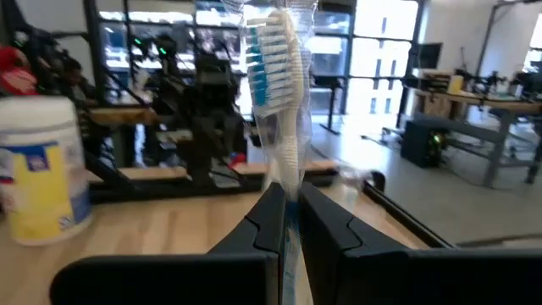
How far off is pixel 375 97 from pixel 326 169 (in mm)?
4648

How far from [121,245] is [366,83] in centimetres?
495.4

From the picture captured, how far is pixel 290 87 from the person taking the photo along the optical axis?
0.095 m

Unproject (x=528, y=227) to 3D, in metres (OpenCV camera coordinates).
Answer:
(1.880, 0.566, 1.981)

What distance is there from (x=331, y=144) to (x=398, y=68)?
89.13 inches

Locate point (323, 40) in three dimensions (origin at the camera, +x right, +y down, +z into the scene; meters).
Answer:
(0.890, -1.783, 4.495)

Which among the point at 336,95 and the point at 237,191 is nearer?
the point at 237,191

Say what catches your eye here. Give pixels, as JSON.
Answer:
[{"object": "clear wrapper", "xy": [275, 76]}]

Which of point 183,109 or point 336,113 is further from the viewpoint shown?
point 336,113

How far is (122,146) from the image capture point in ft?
4.917

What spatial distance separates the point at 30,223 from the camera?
0.395 m

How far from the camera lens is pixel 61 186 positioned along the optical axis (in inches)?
15.86

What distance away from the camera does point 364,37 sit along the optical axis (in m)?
4.566

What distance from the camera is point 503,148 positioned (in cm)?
253.3

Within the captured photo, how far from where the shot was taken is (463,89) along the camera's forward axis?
305.3 cm

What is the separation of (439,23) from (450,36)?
0.939 ft

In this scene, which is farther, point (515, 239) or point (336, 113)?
point (336, 113)

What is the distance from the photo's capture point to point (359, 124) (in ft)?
14.794
